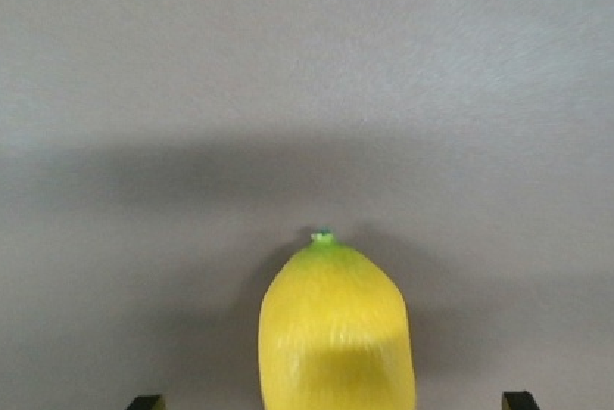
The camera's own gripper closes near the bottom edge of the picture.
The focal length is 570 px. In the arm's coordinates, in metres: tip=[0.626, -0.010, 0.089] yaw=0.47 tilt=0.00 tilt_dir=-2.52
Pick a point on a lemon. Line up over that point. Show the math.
Lemon: pixel (336, 354)
Going straight down, the gripper lands at: (340, 359)
Offset right in the picture ≈ -0.001 m
Offset up in the picture ≈ 0.002 m
Picture right, in the arm's axes = (cos(yaw), sin(yaw)) = (cos(0.47), sin(0.47)) = (0.892, 0.453)
Picture up, in the arm's axes = (-sin(yaw), cos(yaw)) = (-0.453, 0.892)
Move = offset right * picture right + offset up * picture up = -0.001 * (0.892, 0.453) + 0.002 * (-0.453, 0.892) = (-0.002, 0.001) m
Goal = tip + move = (0.626, -0.010) + (-0.002, 0.001) = (0.624, -0.009) m
Distance to move = sqrt((-0.002)^2 + 0.001^2) = 0.002 m
Already lined up (within 0.02 m)? 0.002 < 0.02, so yes
